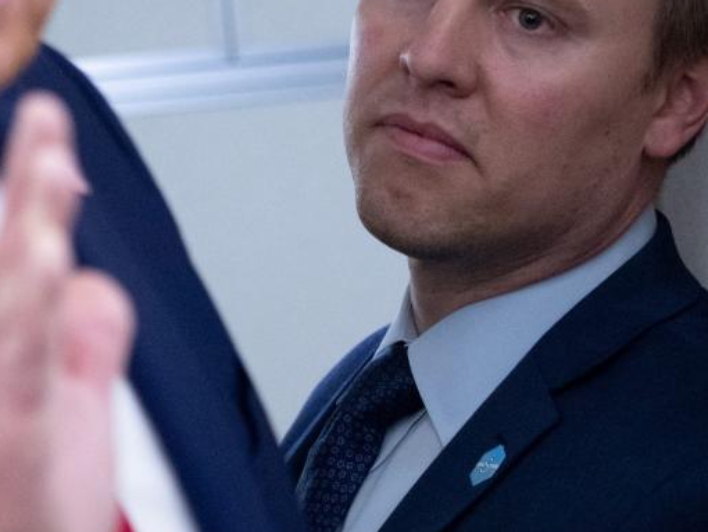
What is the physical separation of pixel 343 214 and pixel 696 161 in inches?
87.0

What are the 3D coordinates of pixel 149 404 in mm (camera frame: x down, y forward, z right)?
(67, 877, -99)

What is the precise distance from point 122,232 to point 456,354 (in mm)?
677

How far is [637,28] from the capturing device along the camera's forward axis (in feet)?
5.41

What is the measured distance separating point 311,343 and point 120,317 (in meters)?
3.49

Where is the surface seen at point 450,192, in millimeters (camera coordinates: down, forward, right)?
(-65, 1601, 85)

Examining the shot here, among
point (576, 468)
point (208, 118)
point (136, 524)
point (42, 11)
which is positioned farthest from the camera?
point (208, 118)

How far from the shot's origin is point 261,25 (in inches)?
162

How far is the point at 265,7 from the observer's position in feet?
13.4

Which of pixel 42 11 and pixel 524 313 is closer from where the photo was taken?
pixel 42 11

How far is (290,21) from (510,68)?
2546 mm

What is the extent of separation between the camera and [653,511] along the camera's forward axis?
141 centimetres

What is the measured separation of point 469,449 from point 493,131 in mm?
283

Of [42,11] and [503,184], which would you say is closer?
[42,11]

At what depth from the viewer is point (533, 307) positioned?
5.41ft

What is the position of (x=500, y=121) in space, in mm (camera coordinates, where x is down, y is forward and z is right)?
(-127, 1606, 129)

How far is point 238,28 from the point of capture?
161 inches

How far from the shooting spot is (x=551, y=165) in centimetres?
163

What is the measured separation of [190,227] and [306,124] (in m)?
0.35

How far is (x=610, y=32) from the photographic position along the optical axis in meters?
1.63

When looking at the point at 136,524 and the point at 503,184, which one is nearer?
the point at 136,524

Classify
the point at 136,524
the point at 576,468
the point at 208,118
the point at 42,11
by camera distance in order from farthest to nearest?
the point at 208,118
the point at 576,468
the point at 136,524
the point at 42,11

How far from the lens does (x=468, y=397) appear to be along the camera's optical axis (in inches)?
63.8
